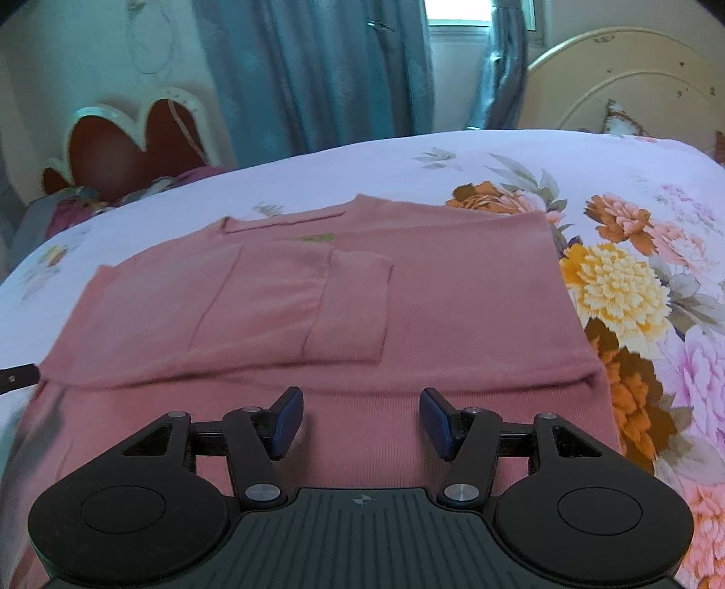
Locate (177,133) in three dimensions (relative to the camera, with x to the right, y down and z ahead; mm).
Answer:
(-826, -810, 1186)

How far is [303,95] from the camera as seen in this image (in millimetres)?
1066

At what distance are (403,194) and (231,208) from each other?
23.0cm

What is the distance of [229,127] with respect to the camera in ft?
3.797

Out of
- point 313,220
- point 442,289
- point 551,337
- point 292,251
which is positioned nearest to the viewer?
point 551,337

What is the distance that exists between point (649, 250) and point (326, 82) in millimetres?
1207

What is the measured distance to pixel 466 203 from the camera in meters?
0.333

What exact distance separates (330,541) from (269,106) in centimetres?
137.9

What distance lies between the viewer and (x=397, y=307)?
237 mm

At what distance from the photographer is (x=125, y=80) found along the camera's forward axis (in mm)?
1002

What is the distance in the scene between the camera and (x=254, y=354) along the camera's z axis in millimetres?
226

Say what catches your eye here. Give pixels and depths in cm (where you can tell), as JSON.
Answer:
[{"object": "cream headboard", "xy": [635, 82]}, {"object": "sweater", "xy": [462, 295], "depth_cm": 23.6}, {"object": "sleeve", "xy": [349, 308], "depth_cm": 24.3}]

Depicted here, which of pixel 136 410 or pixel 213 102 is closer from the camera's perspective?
pixel 136 410

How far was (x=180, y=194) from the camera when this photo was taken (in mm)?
521

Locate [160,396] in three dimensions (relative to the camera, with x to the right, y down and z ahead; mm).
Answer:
(-147, 60, 211)

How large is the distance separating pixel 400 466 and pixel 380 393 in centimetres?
4.7

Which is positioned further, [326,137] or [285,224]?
[326,137]

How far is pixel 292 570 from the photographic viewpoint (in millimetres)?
39
